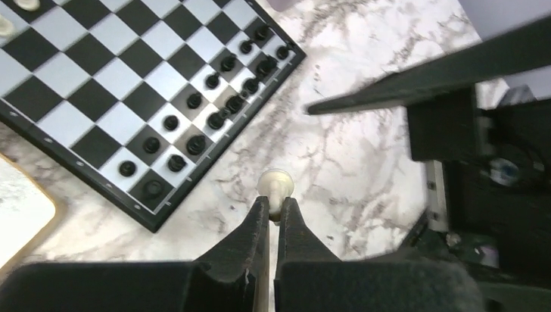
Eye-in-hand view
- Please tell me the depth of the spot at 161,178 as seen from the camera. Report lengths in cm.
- Its depth is about 33.4 cm.
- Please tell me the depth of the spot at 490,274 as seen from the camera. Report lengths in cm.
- Its depth is about 15.1 cm.
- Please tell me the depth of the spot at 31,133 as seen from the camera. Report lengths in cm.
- Its depth is about 29.7 cm.
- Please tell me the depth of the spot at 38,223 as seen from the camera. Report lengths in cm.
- Its depth is about 29.8 cm.
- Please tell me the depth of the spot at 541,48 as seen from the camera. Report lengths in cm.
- Its depth is about 12.6 cm.
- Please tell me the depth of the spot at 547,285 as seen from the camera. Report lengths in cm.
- Its depth is about 13.3 cm.
